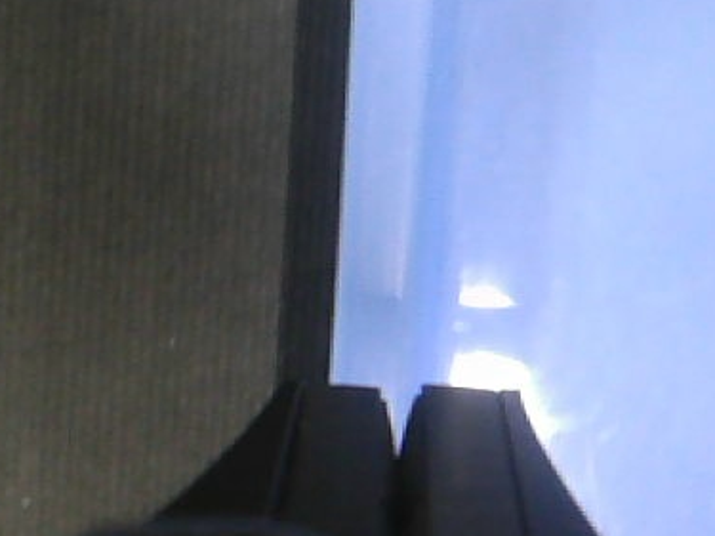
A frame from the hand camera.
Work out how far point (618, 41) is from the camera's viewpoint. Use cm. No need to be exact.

19 centimetres

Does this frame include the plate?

no

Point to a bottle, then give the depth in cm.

I can't tell, because I don't see any bottle.

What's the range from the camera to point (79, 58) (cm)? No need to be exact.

19 centimetres

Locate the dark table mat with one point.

(39, 121)

